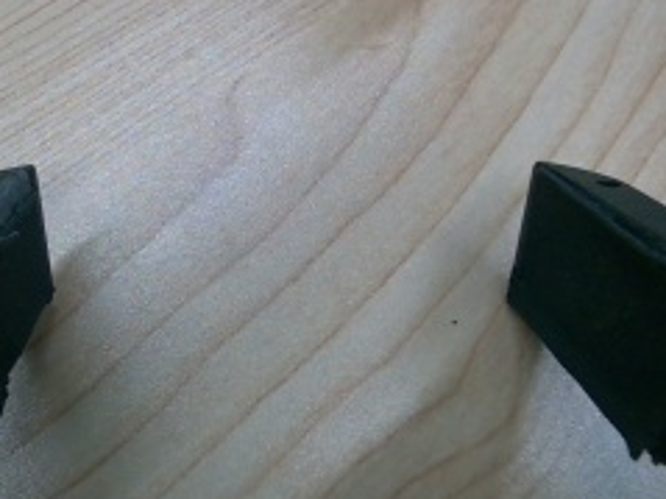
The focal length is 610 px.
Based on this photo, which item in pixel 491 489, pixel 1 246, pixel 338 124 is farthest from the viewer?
pixel 338 124

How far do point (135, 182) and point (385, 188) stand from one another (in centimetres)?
4.9

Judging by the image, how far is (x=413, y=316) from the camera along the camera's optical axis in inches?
4.42

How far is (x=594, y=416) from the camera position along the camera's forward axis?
4.35 inches

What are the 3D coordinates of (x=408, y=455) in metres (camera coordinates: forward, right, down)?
(0.104, 0.012, 0.034)

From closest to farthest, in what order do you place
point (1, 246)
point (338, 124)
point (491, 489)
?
point (1, 246), point (491, 489), point (338, 124)

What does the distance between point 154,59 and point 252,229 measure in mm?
45

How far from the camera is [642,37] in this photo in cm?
14.1

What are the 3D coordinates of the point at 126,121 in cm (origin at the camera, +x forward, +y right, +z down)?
(11.8, -4.2, -2.6)

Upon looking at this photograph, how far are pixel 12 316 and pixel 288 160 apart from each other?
6.0cm

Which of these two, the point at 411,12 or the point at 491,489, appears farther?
the point at 411,12

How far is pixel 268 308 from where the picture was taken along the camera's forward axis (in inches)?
4.30

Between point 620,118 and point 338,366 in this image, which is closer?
point 338,366

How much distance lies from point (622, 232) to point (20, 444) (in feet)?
0.31

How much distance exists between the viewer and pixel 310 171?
119 mm

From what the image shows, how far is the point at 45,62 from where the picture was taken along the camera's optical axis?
0.12m

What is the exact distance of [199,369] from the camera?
0.10m

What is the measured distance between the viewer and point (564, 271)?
0.09 m

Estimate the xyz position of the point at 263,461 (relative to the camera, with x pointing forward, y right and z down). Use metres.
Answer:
(0.100, -0.012, 0.035)

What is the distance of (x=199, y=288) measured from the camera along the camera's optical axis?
0.357 ft

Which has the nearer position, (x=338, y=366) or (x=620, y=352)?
(x=620, y=352)

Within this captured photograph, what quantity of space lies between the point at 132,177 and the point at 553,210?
75 mm
